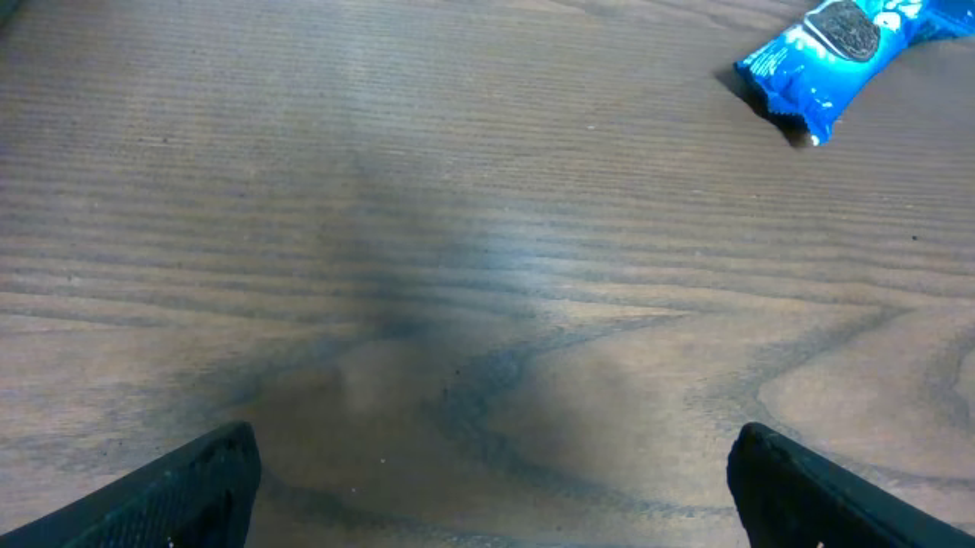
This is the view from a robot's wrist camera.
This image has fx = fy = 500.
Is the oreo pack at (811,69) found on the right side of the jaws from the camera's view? Yes.
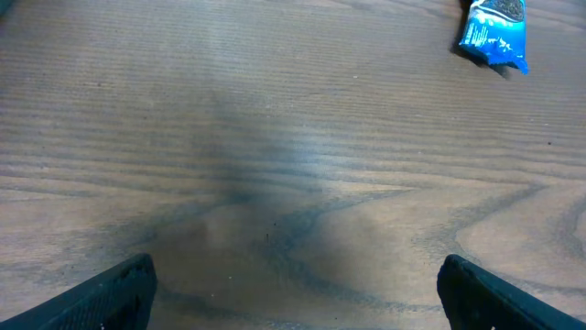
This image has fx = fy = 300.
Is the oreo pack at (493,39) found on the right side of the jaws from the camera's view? Yes.
